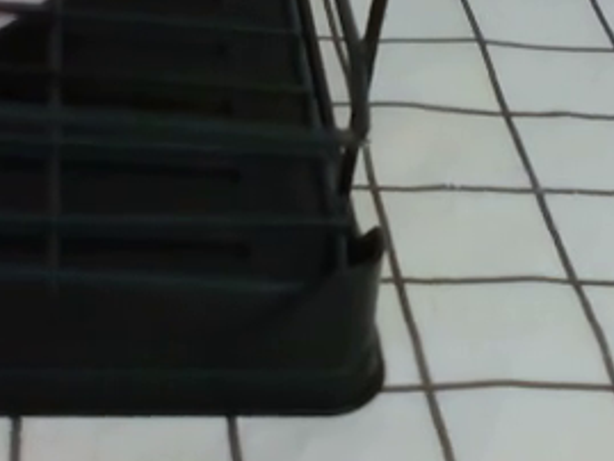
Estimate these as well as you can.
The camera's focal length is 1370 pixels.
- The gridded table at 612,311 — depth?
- 15.6 in
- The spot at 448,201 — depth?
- 16.6 in
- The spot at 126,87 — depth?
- 16.7 in
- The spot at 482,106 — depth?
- 18.2 in
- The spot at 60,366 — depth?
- 13.1 in
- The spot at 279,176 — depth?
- 15.6 in
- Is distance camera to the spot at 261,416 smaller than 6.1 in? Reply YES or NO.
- NO
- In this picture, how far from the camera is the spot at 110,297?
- 13.3 in
